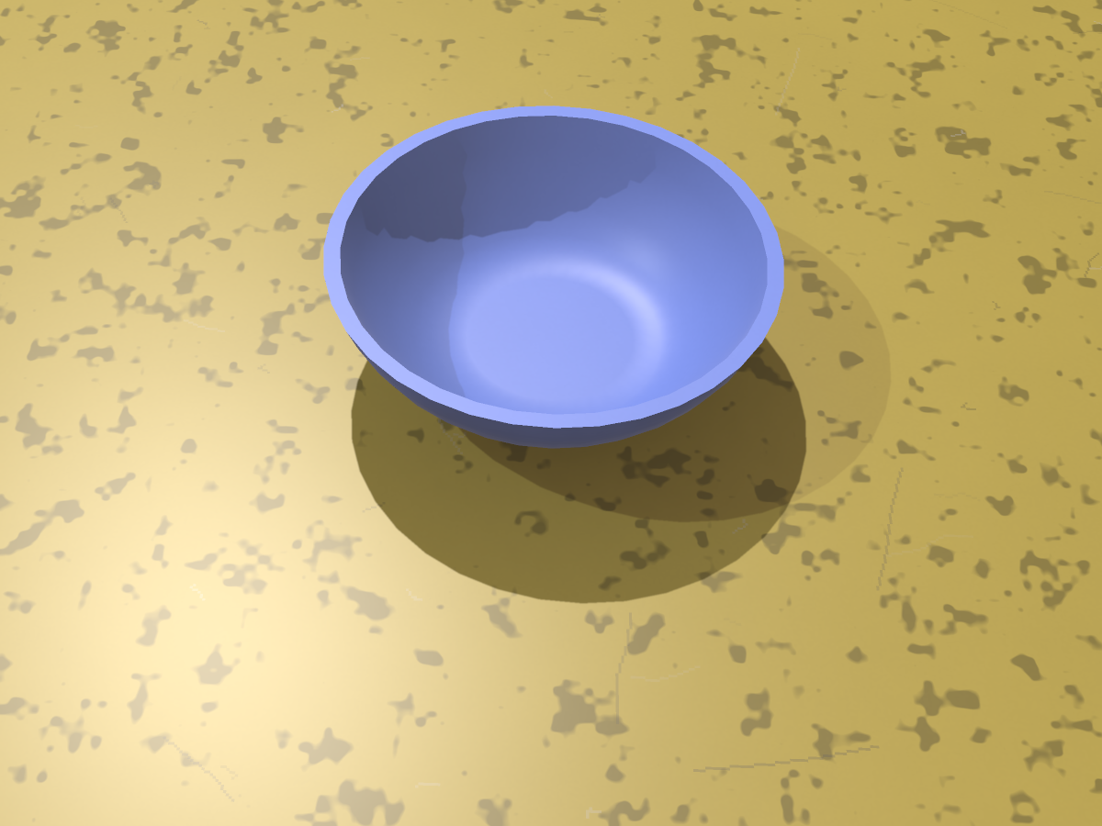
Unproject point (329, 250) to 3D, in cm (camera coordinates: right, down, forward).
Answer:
(-4.0, -2.9, 32.3)

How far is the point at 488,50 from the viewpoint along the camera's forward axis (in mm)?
405

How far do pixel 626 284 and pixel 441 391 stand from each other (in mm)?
64

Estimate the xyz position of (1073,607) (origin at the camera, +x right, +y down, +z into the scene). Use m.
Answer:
(0.090, 0.033, 0.310)

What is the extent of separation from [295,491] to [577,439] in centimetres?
5.3

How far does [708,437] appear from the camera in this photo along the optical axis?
13.06 inches

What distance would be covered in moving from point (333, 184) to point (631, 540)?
0.355 ft

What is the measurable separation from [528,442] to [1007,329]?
0.350 ft

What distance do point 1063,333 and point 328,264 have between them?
0.145m

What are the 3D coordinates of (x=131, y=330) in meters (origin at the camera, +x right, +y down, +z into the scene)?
(-0.080, -0.016, 0.344)

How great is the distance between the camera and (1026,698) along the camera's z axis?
0.297 metres

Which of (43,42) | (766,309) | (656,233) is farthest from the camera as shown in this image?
(43,42)

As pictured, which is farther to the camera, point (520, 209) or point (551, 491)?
point (520, 209)

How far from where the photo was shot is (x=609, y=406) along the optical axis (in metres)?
0.330

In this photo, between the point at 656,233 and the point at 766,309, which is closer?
the point at 766,309

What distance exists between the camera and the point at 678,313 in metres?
0.344

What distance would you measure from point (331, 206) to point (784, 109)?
10.3 centimetres

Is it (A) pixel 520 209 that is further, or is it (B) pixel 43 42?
(B) pixel 43 42

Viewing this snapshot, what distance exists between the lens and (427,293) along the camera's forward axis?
1.131ft

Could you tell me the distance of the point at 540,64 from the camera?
0.402m

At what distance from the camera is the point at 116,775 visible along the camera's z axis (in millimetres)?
281

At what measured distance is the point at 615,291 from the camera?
0.350 m

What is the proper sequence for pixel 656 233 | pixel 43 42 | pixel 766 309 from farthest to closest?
pixel 43 42 → pixel 656 233 → pixel 766 309
